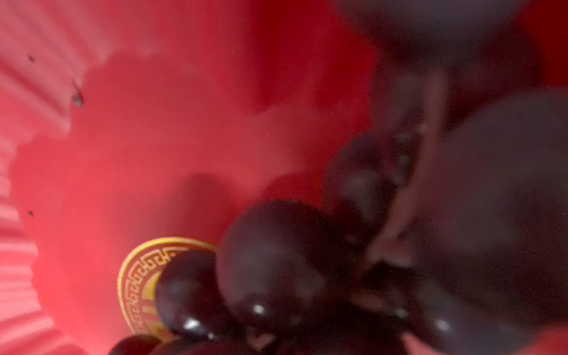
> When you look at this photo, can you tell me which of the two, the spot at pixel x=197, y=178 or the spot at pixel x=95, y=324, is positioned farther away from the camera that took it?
That would be the spot at pixel x=95, y=324.
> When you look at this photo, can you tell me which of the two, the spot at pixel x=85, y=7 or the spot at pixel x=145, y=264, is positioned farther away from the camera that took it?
That would be the spot at pixel x=145, y=264.
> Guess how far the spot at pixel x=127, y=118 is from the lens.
8 centimetres or so.
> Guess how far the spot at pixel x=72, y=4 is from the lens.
That's 7 centimetres.
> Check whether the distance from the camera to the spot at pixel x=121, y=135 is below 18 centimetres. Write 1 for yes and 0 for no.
1
